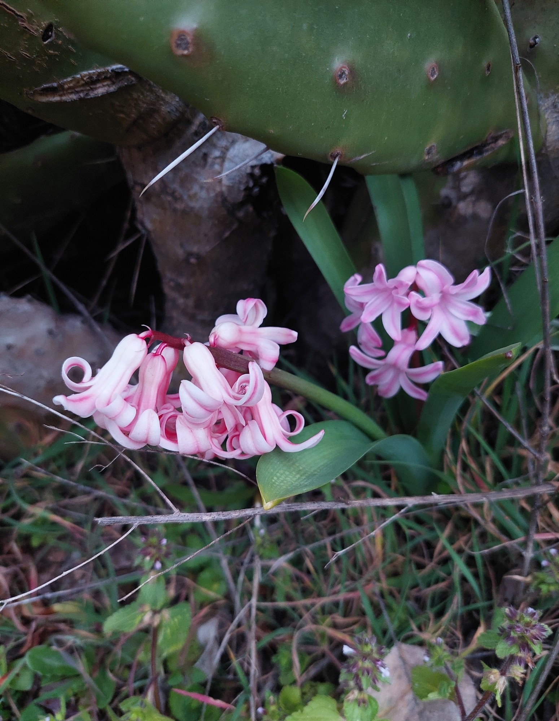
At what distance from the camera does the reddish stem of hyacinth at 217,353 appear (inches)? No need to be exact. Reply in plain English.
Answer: The depth of the reddish stem of hyacinth at 217,353 is 11 in.
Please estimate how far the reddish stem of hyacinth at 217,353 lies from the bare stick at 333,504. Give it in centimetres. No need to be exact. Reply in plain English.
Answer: Between the reddish stem of hyacinth at 217,353 and the bare stick at 333,504, the distance is 10 cm.
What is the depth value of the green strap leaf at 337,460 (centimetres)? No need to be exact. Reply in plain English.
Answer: The green strap leaf at 337,460 appears at a camera distance of 31 cm.
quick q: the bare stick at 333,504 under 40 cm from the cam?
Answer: yep
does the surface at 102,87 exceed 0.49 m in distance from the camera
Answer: nope
